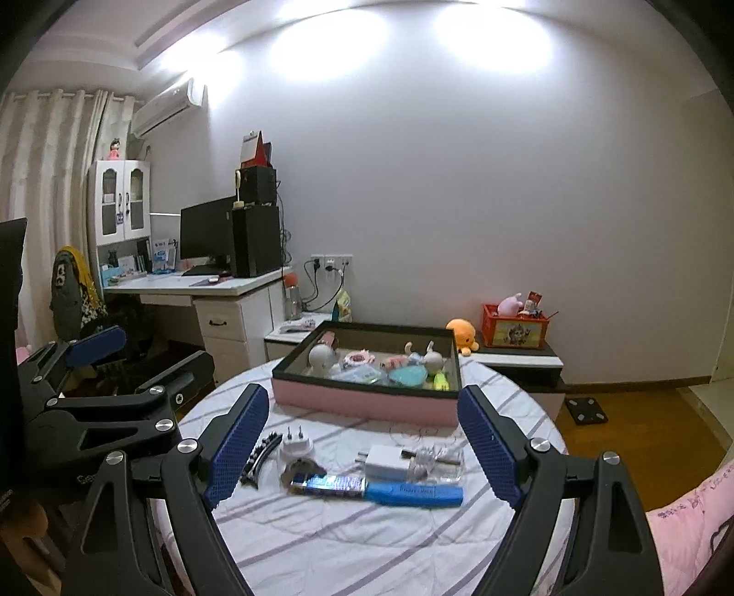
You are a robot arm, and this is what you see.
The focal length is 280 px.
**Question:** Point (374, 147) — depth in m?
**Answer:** 1.32

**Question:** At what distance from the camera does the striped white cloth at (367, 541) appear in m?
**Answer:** 0.20

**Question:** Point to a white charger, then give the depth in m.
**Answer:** (388, 461), 0.28 meters

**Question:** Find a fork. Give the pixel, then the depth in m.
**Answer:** fork not found

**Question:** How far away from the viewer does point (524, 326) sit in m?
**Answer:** 1.20

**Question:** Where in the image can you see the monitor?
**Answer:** (207, 234)

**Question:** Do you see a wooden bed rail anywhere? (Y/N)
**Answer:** N

